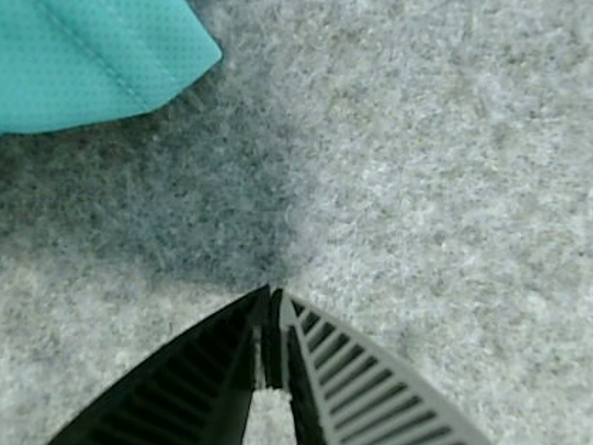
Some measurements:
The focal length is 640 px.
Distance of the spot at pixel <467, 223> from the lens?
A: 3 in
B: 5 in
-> B
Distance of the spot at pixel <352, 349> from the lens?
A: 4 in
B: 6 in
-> A
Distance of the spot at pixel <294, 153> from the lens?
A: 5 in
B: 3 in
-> A
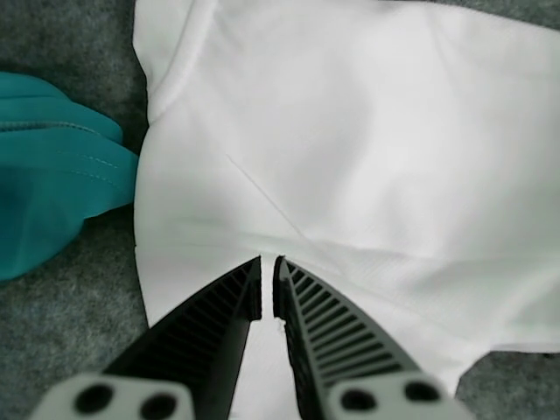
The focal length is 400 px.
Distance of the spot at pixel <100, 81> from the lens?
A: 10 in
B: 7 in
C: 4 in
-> B
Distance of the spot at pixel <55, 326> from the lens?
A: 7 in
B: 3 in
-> A
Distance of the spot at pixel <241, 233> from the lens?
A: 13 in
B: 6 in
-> B
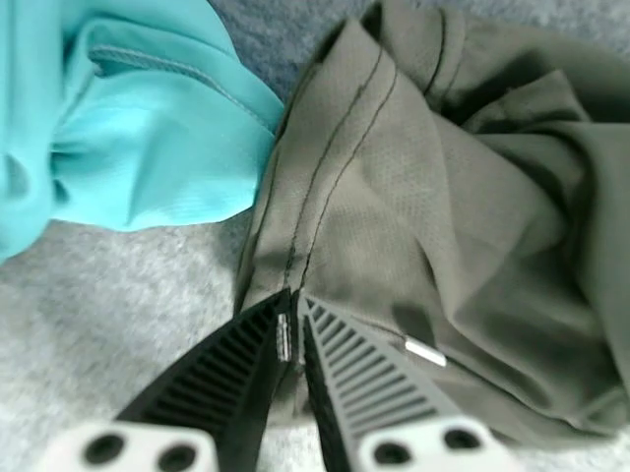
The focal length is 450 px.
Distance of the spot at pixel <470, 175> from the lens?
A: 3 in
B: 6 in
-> B
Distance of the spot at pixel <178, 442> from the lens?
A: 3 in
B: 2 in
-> A
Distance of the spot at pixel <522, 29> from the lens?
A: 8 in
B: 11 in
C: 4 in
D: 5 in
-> D
